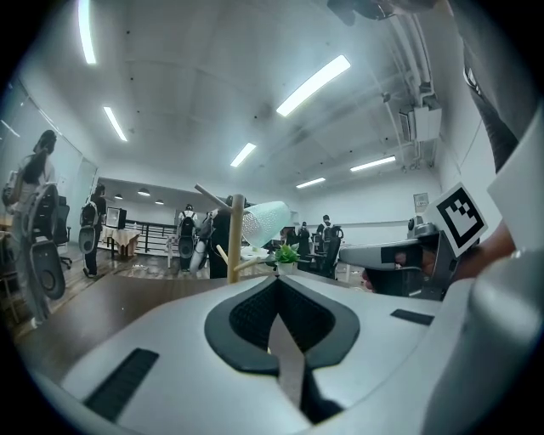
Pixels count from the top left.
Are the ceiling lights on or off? The ceiling lights are on.
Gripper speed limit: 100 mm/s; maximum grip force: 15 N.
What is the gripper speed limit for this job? The gripper speed limit is 100 mm/s.
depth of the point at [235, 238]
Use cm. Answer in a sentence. The picture puts the point at [235, 238] at a depth of 20 centimeters.
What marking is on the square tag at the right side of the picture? A black and white blocky pattern
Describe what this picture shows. A wide-angle gripper view shows a wooden stand with a pale green cup-like item on it and a small green plant, in a bright room with several people in the background.
